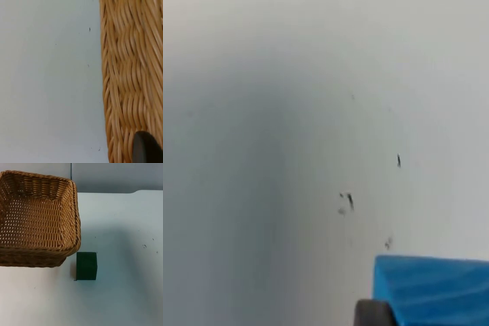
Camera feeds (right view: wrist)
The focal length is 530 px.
From the viewpoint of this photo, the blue cube located at (480, 320) is 4.4 inches away.
As far as I can tell, the point at (217, 321) is 13.5 inches from the camera.
The camera is separated from the point at (450, 14) by 14.7 inches.
Along the camera's viewing axis, the point at (388, 184) is 14.0 inches out.
A straight line from the point at (437, 71) to the blue cube located at (480, 320) would be 10.9 inches long.
Seen from the camera, the point at (481, 250) lies at a depth of 13.6 inches.
The distance from the camera to the point at (294, 224) is 13.9 inches.
The point at (375, 97) appears at a camera distance of 14.4 inches.
